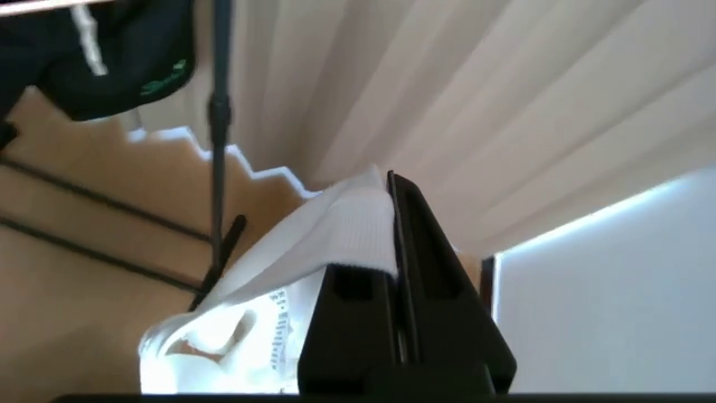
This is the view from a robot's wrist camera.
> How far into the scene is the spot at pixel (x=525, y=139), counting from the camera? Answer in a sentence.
The camera is separated from the spot at pixel (x=525, y=139) by 37.0 inches.
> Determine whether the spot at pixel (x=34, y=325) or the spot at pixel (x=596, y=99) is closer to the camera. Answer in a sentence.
When the spot at pixel (x=34, y=325) and the spot at pixel (x=596, y=99) are compared by distance to the camera, the closer is the spot at pixel (x=596, y=99).
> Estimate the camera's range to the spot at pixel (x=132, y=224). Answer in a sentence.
Measured from the camera, the spot at pixel (x=132, y=224) is 44.9 inches away.
